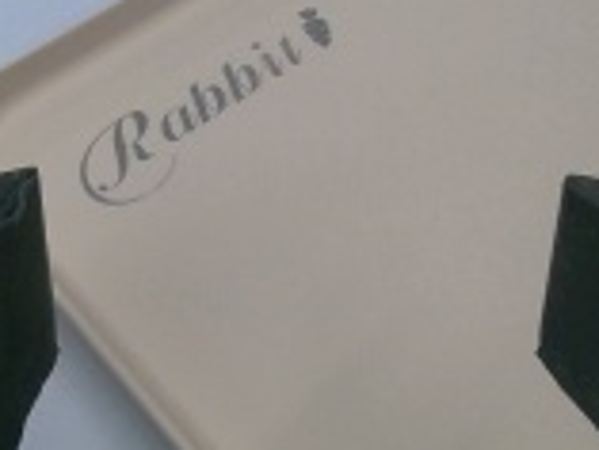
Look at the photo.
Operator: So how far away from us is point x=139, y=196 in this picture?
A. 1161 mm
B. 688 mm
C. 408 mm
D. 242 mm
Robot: D. 242 mm
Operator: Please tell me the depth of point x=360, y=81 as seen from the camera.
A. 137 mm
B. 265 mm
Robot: B. 265 mm
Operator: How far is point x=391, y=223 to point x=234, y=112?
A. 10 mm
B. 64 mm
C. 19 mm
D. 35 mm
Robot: B. 64 mm
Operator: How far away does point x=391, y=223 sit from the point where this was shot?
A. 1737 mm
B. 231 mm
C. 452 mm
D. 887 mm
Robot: B. 231 mm
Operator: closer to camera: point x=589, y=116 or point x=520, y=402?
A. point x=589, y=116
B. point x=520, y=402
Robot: B. point x=520, y=402
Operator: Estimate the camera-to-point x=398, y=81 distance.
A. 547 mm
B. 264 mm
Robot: B. 264 mm
